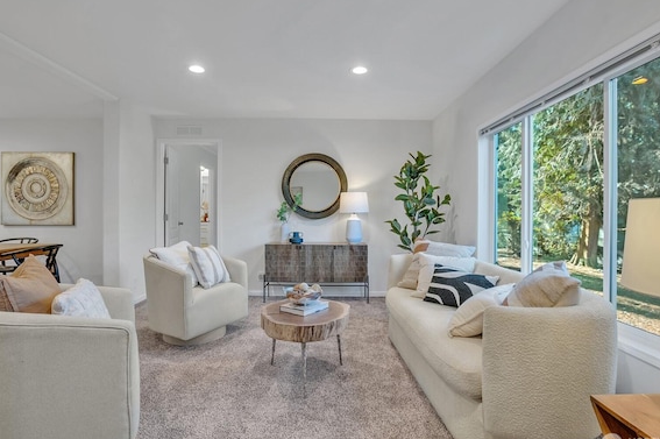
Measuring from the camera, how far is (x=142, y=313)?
3.77 metres

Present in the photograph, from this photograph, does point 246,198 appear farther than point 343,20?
Yes

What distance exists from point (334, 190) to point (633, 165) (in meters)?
3.27

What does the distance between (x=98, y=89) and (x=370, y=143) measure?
3.23 m

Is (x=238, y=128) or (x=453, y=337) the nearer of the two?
(x=453, y=337)

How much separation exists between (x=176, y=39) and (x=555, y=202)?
3.08 metres

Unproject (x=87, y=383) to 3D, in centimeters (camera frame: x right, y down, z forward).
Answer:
(-96, 65, 135)

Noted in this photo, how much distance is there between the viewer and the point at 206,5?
6.90ft

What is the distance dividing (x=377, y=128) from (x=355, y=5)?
260cm

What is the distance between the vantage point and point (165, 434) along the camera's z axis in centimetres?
174

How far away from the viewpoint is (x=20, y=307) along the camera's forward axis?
1483mm

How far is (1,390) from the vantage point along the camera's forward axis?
4.22 feet

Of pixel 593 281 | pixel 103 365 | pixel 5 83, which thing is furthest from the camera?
pixel 5 83

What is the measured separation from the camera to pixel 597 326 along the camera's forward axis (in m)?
1.37

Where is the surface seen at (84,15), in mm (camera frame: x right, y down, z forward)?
(-1634, -1358, 2223)

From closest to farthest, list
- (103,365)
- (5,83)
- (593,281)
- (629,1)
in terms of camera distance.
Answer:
1. (103,365)
2. (629,1)
3. (593,281)
4. (5,83)

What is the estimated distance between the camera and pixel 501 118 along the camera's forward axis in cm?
291

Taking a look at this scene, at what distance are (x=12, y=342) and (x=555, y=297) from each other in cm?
225

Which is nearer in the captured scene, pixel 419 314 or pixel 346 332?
pixel 419 314

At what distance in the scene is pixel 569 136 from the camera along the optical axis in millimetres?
2292

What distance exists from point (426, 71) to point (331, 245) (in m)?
2.26

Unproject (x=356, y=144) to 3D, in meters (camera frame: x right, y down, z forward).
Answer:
(0.38, -1.05, 4.65)

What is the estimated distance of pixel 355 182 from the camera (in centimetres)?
466
